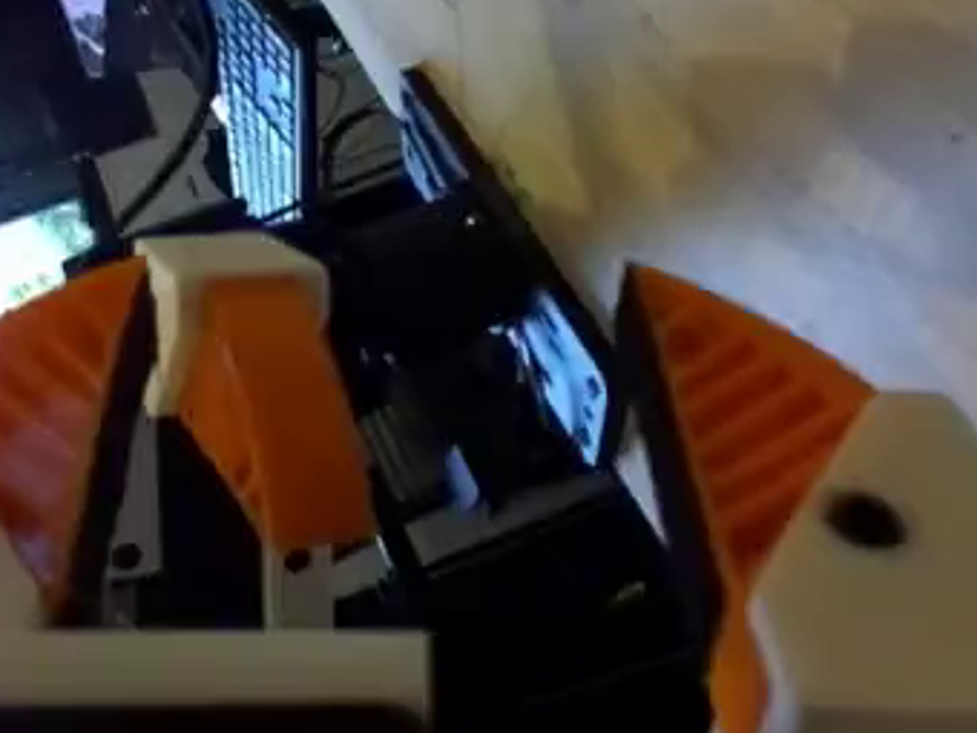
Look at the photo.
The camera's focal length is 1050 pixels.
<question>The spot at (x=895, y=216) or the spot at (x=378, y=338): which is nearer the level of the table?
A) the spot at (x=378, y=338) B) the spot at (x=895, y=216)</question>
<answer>B</answer>
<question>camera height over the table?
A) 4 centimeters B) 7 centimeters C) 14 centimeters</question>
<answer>C</answer>
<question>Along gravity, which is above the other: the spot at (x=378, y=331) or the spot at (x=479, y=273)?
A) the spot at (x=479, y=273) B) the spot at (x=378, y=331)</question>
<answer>B</answer>
